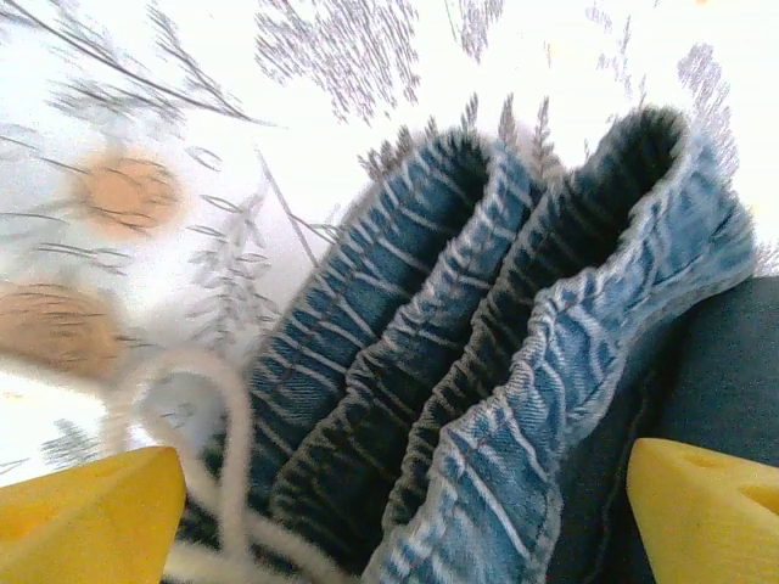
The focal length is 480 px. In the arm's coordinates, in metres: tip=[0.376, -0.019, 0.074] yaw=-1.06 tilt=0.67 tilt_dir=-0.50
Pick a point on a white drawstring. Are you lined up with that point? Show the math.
White drawstring: at (192, 562)
Going straight down, the gripper lands at: (296, 392)
Gap right in the picture ≈ -0.034 m
Gap up in the picture ≈ -0.028 m
Picture right, in the arm's axes = (cos(yaw), sin(yaw)) = (cos(-1.06), sin(-1.06)) = (0.489, -0.872)
Picture up, in the arm's axes = (-sin(yaw), cos(yaw)) = (0.872, 0.489)
Move = gap right × picture right + gap up × picture up = -0.034 × (0.489, -0.872) + (-0.028) × (0.872, 0.489) = (-0.041, 0.016) m
New position = tip + move = (0.376, -0.019) + (-0.041, 0.016) = (0.335, -0.003) m
Distance to move = √((-0.041)² + 0.016²) = 0.044 m
Lined up (within 0.02 m)? 0.044 ≥ 0.02, so no
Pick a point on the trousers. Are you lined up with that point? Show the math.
Trousers: at (422, 376)
Going straight down, the gripper lands at: (296, 392)
Gap right in the picture ≈ 0.037 m
Gap up in the picture ≈ 0.001 m
Picture right, in the arm's axes = (cos(yaw), sin(yaw)) = (cos(-1.06), sin(-1.06)) = (0.489, -0.872)
Picture up, in the arm's axes = (-sin(yaw), cos(yaw)) = (0.872, 0.489)
Move = gap right × picture right + gap up × picture up = 0.037 × (0.489, -0.872) + 0.001 × (0.872, 0.489) = (0.019, -0.032) m
New position = tip + move = (0.376, -0.019) + (0.019, -0.032) = (0.395, -0.051) m
Distance to move = √(0.019² + (-0.032)²) = 0.037 m
Lined up (within 0.02 m)? 0.037 ≥ 0.02, so no
